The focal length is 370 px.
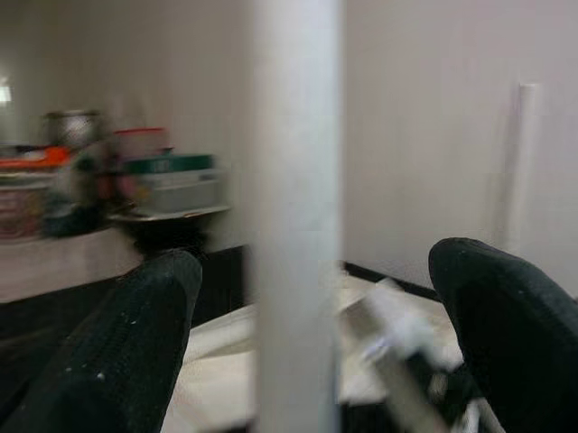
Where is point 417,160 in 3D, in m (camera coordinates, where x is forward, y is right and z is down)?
(0.775, 0.272, -0.117)

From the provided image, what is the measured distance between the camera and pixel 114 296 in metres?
0.069

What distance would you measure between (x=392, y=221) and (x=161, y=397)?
79.3cm

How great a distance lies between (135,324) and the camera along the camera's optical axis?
0.214ft

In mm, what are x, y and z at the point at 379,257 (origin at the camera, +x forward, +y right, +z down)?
(852, 210, 98)

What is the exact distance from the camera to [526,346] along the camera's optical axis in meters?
0.065

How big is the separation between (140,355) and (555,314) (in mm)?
72

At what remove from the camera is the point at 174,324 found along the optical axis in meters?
0.080

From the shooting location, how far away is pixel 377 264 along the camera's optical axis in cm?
85.5

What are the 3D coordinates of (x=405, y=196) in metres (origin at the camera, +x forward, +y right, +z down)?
(0.798, 0.254, -0.042)

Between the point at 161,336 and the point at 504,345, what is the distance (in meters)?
0.067

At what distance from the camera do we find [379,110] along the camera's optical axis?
811mm

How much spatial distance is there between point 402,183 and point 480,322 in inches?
29.74

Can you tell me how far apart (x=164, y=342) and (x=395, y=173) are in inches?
30.85

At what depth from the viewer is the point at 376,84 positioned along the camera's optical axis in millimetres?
809

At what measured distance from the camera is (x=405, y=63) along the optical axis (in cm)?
77.2

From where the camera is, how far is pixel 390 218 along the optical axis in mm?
824

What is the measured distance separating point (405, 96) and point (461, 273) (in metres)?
0.769
